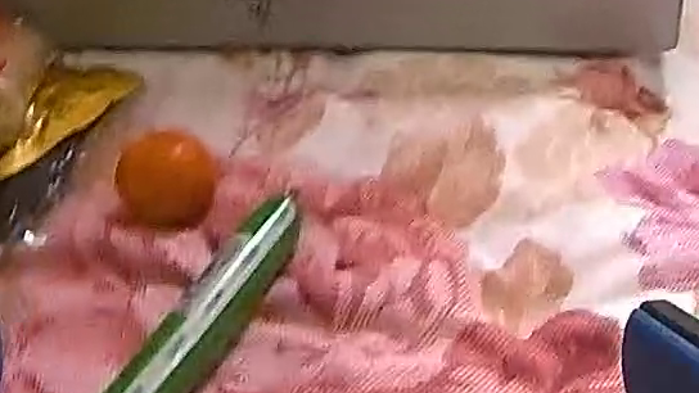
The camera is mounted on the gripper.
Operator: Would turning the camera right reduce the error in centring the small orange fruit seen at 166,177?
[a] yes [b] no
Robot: b
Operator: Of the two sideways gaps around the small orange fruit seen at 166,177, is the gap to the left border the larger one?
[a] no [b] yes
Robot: a
